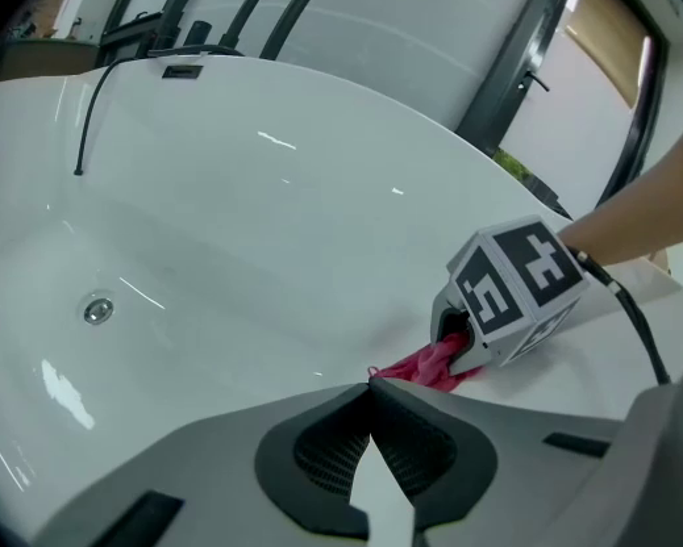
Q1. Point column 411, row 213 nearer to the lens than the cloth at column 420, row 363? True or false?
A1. False

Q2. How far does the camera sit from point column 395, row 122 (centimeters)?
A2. 22.1

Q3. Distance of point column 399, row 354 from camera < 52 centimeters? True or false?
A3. True

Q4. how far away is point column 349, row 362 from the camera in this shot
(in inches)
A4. 12.7

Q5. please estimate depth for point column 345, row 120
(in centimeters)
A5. 22.5

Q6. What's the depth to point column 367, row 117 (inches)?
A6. 8.7

